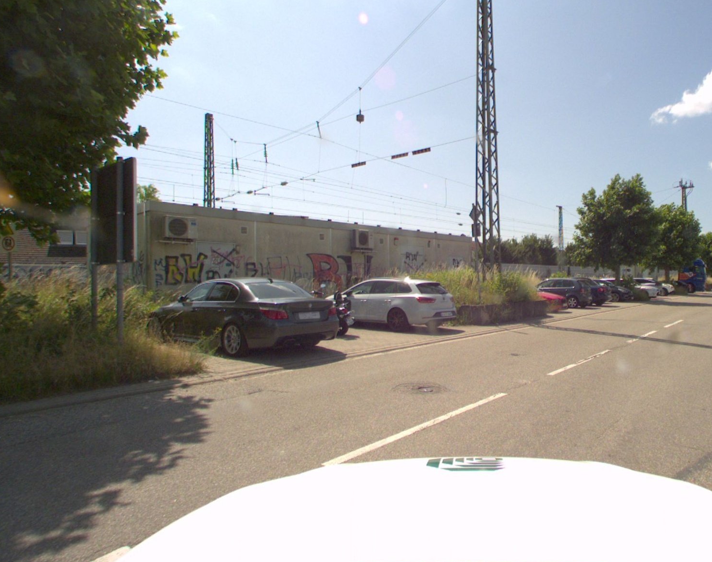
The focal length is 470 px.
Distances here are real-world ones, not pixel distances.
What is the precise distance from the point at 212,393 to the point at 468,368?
390cm

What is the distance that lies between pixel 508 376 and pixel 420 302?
5033 mm

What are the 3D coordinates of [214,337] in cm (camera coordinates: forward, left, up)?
(803, 211, -88)

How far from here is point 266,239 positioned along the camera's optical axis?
1684 centimetres

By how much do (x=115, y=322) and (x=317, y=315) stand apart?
3.00 metres

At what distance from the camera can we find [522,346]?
33.1ft

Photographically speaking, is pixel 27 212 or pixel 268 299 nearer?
pixel 268 299

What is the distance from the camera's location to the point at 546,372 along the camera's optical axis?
7172 mm

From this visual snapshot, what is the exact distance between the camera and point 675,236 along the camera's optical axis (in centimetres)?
3800

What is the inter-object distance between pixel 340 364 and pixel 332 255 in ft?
34.1

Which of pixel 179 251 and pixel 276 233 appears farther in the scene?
pixel 276 233

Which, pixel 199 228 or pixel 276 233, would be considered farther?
pixel 276 233

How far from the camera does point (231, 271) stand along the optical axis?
16.1m

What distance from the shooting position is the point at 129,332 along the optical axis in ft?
26.3

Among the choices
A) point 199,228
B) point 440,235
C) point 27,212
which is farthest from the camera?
point 440,235

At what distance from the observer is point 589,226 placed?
29.8 meters

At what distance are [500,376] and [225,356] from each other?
504 centimetres

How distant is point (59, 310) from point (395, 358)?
587 centimetres

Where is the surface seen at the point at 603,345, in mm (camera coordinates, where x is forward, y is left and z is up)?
(9812, -5693, -1474)

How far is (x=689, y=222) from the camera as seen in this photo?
1486 inches

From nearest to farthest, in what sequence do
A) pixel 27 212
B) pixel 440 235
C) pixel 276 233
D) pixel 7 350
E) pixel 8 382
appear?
pixel 8 382, pixel 7 350, pixel 27 212, pixel 276 233, pixel 440 235

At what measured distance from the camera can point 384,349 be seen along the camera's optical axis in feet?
32.3

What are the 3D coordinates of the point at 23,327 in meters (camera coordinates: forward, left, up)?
(8.31, 4.82, -0.69)
